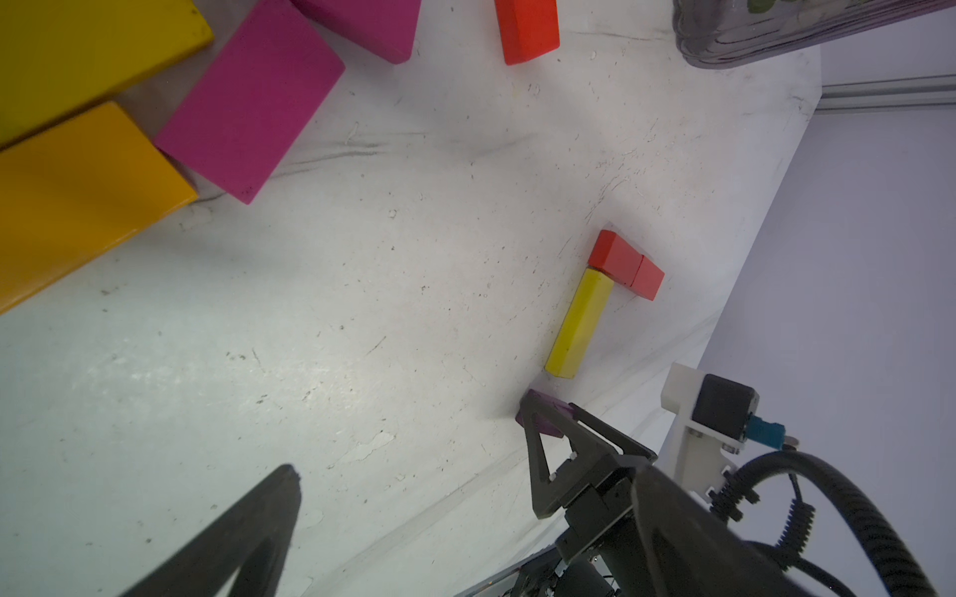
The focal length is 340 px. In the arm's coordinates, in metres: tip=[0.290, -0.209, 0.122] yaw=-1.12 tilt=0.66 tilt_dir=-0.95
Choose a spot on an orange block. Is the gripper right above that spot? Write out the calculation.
Orange block: at (78, 195)
Going straight down, the gripper lands at: (348, 339)
Offset right in the image ~ -0.072 m
Offset up in the image ~ 0.072 m
Image right, in the arm's axes = (cos(yaw), sin(yaw)) = (cos(-1.12), sin(-1.12)) = (0.436, -0.900)
Image up, in the arm's axes = (-sin(yaw), cos(yaw)) = (0.900, 0.436)
Move = offset right * image right + offset up * image up = -0.072 * (0.436, -0.900) + 0.072 * (0.900, 0.436) = (0.033, 0.096) m
Goal = tip + move = (0.290, -0.209) + (0.033, 0.096) = (0.323, -0.113) m
Length of the move = sqrt(0.033**2 + 0.096**2) = 0.102 m
Lined up (within 0.02 m)? 0.102 >= 0.02, so no
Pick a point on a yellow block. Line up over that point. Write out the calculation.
Yellow block: at (78, 51)
Going straight down, the gripper lands at: (348, 339)
Offset right in the image ~ -0.061 m
Offset up in the image ~ 0.105 m
Image right, in the arm's axes = (cos(yaw), sin(yaw)) = (cos(-1.12), sin(-1.12)) = (0.436, -0.900)
Image up, in the arm's axes = (-sin(yaw), cos(yaw)) = (0.900, 0.436)
Move = offset right * image right + offset up * image up = -0.061 * (0.436, -0.900) + 0.105 * (0.900, 0.436) = (0.068, 0.101) m
Goal = tip + move = (0.290, -0.209) + (0.068, 0.101) = (0.358, -0.108) m
Length of the move = sqrt(0.068**2 + 0.101**2) = 0.122 m
Lined up to begin with (within 0.02 m)? 0.122 >= 0.02, so no
